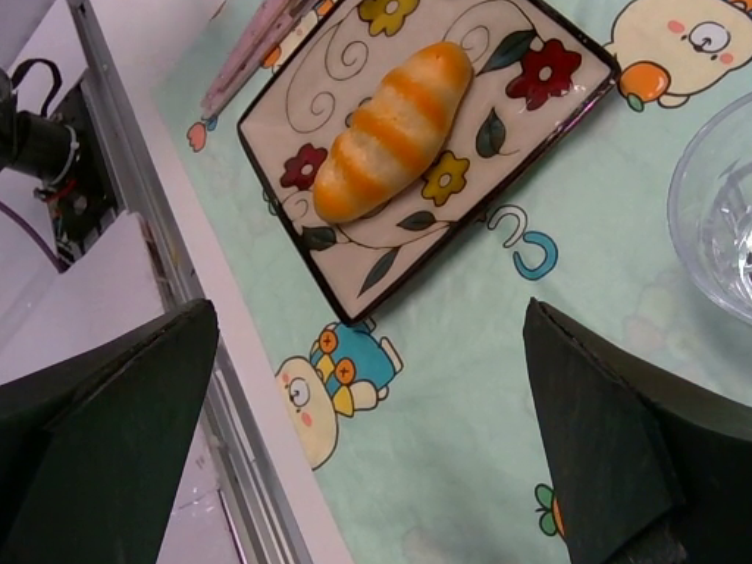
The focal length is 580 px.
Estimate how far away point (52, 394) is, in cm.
8.1
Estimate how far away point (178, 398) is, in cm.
12.0
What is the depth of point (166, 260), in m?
0.495
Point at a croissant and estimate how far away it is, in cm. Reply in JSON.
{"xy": [398, 132], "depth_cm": 33.2}
